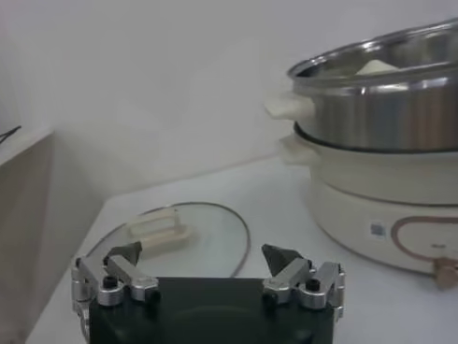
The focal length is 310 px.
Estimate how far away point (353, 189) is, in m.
0.329
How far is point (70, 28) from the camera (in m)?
0.628
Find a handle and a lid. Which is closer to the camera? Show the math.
Handle: pixel (288, 107), depth: about 34.3 cm
Lid: pixel (193, 235), depth: about 50.7 cm
Comparison: 34.3 < 50.7
Answer: handle
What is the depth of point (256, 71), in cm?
64.1
